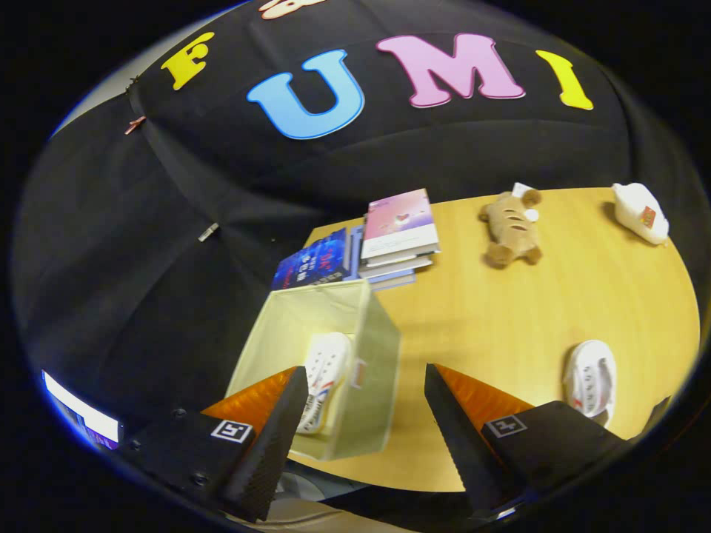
If you measured from the camera, would the surface at (364, 339) or the surface at (199, 289) be closer?
the surface at (364, 339)
Where in the image do you see the storage box, and how far from the camera (in centimeters)? Answer 'missing' if you can't see it.
(360, 370), 24.7 cm
Estimate depth: the surface at (199, 198). Use centimeters.
roughly 83.1 cm
Given the plush bear at (510, 229) and the surface at (329, 416), return the one closer to the camera. Answer 'missing' if you can't see it.
the surface at (329, 416)
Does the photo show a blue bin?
no
